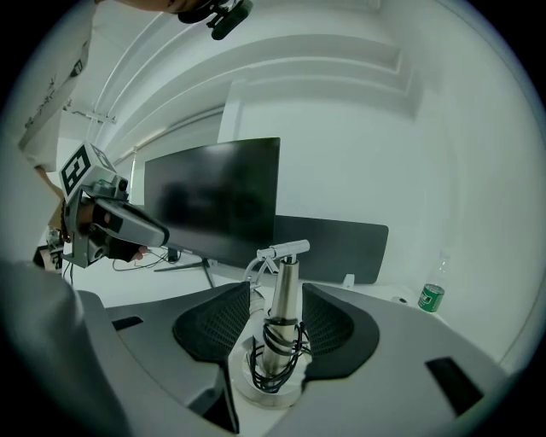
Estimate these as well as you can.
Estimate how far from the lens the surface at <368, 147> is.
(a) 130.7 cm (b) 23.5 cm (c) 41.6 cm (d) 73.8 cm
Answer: (c) 41.6 cm
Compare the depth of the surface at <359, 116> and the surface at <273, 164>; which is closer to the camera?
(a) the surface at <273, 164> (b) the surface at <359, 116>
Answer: (a) the surface at <273, 164>
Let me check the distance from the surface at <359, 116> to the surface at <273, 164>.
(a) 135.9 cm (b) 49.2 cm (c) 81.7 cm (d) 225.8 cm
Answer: (b) 49.2 cm
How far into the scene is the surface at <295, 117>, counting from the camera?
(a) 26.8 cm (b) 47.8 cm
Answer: (b) 47.8 cm
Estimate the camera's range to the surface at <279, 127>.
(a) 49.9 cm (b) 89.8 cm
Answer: (a) 49.9 cm
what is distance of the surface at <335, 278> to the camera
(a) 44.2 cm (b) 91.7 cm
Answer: (a) 44.2 cm
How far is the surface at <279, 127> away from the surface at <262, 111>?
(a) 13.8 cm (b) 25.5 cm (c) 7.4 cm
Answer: (a) 13.8 cm
